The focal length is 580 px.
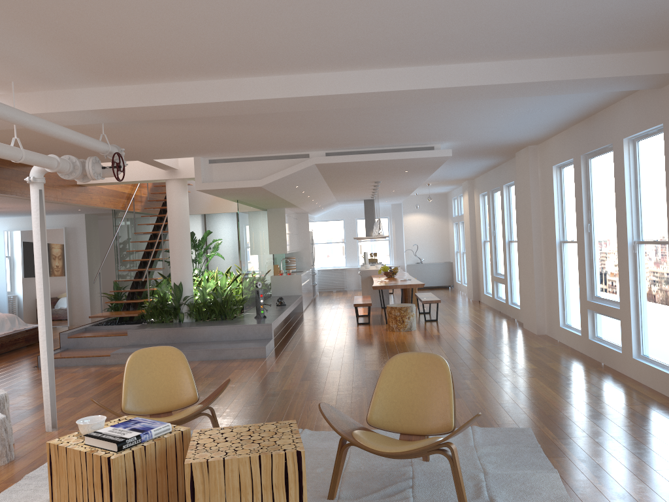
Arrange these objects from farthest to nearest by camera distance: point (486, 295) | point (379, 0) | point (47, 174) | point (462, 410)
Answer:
point (486, 295), point (47, 174), point (462, 410), point (379, 0)

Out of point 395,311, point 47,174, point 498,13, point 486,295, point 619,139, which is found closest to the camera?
point 498,13

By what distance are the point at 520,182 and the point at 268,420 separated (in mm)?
5691

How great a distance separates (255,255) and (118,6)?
7983 millimetres

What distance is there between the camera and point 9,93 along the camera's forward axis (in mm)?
4618

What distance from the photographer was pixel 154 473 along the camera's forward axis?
2.93m

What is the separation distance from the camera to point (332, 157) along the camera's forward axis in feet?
25.1

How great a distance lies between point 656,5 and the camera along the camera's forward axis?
3.47m

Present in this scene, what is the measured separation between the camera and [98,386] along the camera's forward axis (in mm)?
6493

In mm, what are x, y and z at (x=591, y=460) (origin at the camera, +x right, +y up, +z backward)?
(1647, -1342, -3712)

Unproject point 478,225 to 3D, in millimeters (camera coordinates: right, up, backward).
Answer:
(3143, 549, -12642)

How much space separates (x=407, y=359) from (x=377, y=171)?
548 centimetres

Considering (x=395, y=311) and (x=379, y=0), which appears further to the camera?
(x=395, y=311)

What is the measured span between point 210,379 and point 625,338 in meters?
4.41

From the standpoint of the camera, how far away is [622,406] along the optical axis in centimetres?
480

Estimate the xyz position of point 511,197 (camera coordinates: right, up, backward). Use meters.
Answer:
(3.13, 0.94, -10.22)

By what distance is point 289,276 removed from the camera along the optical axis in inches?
495

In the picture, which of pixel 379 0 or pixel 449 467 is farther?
pixel 449 467

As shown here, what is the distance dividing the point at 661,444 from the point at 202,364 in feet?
17.3

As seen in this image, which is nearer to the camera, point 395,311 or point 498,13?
point 498,13

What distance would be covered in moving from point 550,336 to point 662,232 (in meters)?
3.22

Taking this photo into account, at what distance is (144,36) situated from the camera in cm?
355

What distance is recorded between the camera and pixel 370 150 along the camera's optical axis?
779cm
